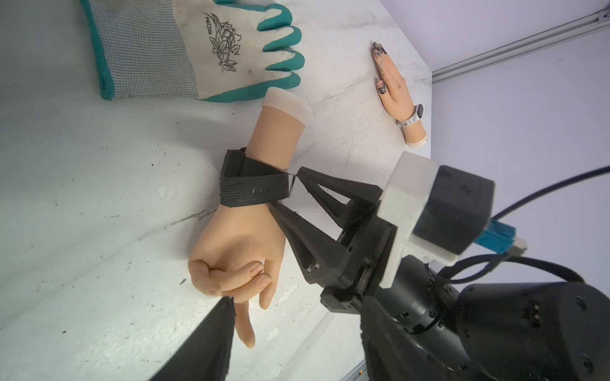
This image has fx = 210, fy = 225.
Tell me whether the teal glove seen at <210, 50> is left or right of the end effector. left
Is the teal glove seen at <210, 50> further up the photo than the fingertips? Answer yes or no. Yes
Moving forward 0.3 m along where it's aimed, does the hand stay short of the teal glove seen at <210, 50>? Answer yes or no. No
